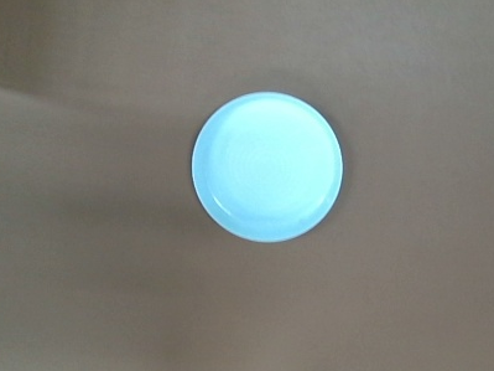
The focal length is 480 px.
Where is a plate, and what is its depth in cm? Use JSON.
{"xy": [269, 169], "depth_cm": 60.2}
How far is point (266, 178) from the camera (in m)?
0.605
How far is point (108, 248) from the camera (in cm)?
63.4
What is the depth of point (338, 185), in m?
0.595
